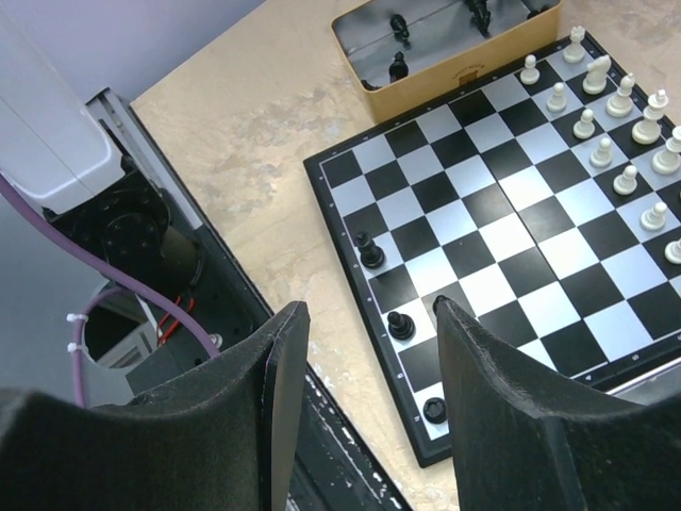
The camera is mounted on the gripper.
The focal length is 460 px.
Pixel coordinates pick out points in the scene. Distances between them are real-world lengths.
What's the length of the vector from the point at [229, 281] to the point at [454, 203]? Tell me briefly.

Estimated: 20.5 centimeters.

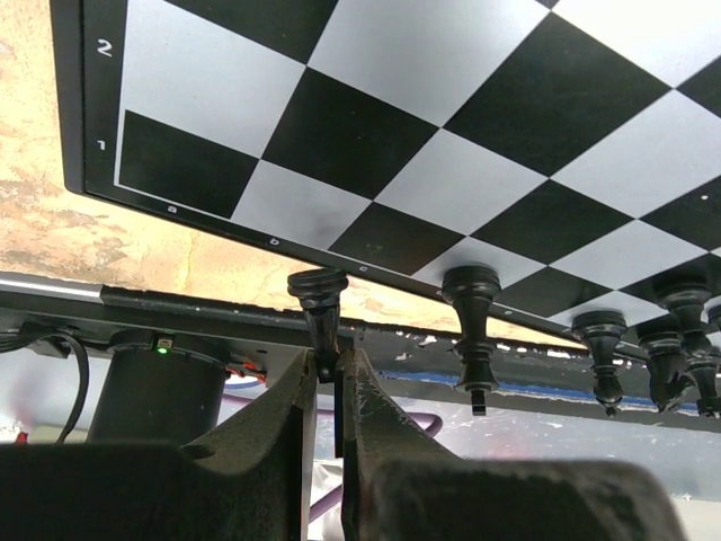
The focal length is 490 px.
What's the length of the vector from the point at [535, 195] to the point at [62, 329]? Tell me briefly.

Estimated: 26.1 centimeters.

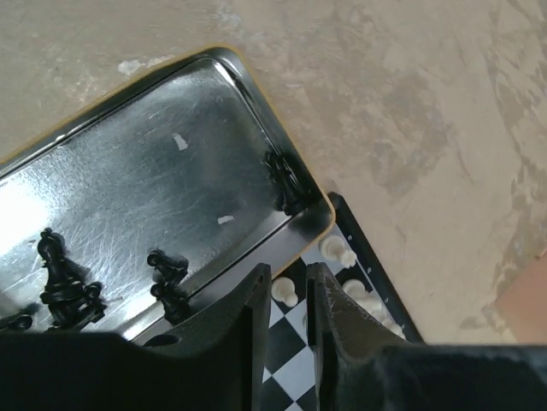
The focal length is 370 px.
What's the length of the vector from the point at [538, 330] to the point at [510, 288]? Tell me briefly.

Estimated: 4.7 centimeters.

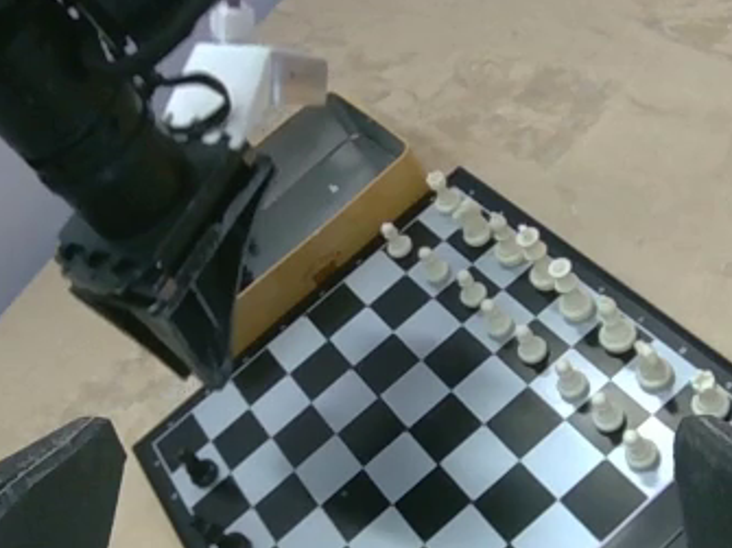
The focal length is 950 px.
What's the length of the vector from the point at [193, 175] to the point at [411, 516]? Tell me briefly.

Estimated: 20.5 centimeters.

